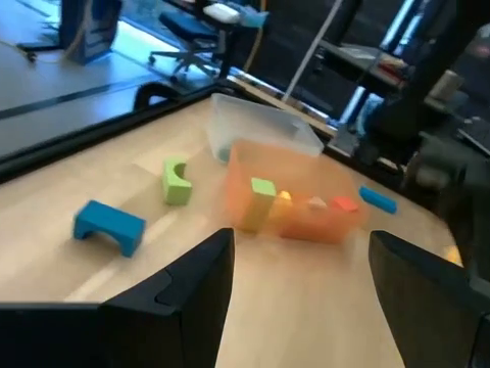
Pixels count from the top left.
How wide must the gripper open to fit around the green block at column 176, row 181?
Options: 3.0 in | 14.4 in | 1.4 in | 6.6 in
1.4 in

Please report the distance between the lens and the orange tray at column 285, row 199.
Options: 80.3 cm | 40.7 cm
40.7 cm

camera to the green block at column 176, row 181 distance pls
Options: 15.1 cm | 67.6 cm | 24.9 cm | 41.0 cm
41.0 cm

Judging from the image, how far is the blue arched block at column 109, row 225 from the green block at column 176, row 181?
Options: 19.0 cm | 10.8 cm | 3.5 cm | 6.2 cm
10.8 cm

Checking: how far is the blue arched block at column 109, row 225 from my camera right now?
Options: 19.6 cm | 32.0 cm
32.0 cm

